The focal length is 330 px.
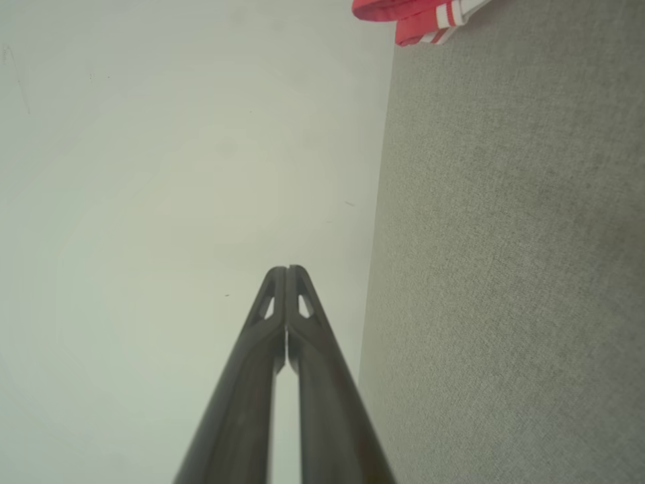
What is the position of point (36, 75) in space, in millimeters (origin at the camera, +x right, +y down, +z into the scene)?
(-438, -257, 481)

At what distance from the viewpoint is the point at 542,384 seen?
0.170 m

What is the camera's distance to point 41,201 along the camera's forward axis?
546mm

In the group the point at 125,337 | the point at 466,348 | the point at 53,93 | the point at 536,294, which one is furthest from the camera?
the point at 125,337

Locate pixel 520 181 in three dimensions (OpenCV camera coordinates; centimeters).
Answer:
(10.6, -3.3, 18.7)

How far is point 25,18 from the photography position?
45.5 cm

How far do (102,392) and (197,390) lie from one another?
0.214 metres

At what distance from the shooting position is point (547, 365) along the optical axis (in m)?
0.167

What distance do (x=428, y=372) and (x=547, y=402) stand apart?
13.2cm

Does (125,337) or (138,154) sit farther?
(125,337)

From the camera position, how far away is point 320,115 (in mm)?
543

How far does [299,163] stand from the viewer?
1.862 ft

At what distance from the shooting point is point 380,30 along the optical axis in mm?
507

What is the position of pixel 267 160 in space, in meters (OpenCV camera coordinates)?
(-0.095, -0.137, 0.561)

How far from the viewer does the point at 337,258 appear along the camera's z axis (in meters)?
0.641

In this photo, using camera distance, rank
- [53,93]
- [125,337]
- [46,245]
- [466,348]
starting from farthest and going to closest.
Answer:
[125,337] > [46,245] > [53,93] > [466,348]

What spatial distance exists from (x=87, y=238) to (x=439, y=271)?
24.08 inches

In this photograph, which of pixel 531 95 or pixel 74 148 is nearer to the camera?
pixel 531 95

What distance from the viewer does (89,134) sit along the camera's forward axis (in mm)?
519

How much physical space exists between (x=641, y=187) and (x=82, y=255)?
0.736 m

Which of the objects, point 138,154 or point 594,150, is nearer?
point 594,150

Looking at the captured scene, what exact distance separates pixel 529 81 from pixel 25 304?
84.8 cm

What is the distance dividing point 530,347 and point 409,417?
20.0 cm
